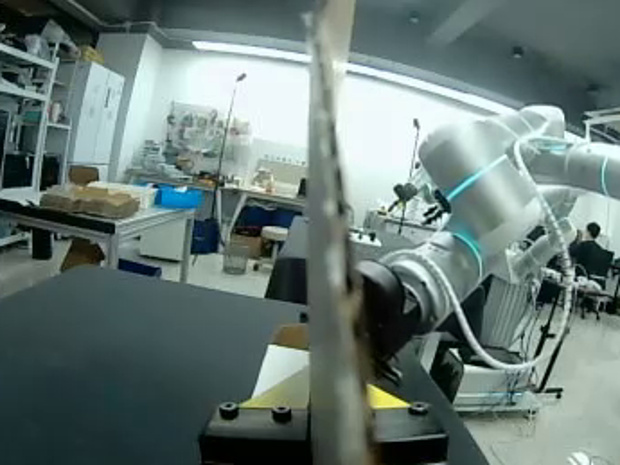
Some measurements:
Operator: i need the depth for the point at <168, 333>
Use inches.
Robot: The point at <168, 333> sits about 20.6 in away.
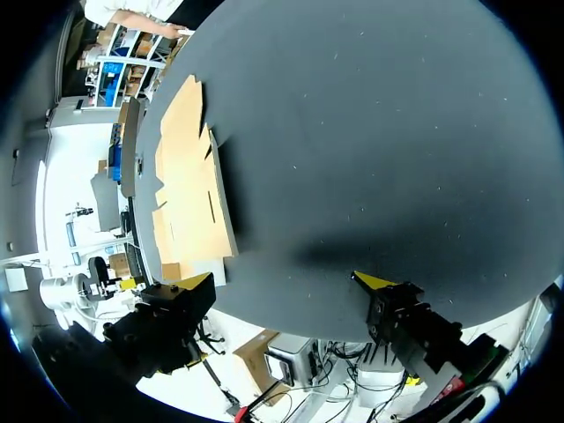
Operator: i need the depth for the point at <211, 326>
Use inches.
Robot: The point at <211, 326> sits about 83.3 in away.
